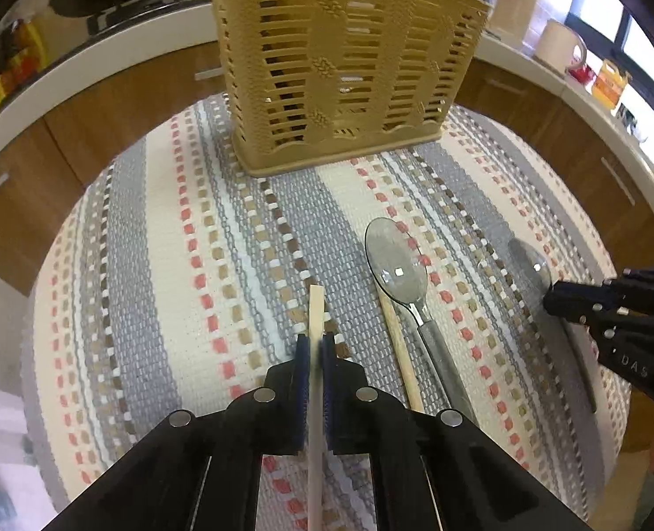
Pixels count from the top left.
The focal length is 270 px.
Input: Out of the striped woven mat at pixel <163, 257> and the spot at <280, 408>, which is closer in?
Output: the spot at <280, 408>
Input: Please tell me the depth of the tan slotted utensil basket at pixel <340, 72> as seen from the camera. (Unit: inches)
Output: about 5.0 inches
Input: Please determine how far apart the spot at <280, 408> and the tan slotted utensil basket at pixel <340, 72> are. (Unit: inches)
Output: about 6.4 inches
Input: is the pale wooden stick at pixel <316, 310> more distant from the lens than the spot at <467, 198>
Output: nope
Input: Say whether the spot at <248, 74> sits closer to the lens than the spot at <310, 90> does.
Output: yep
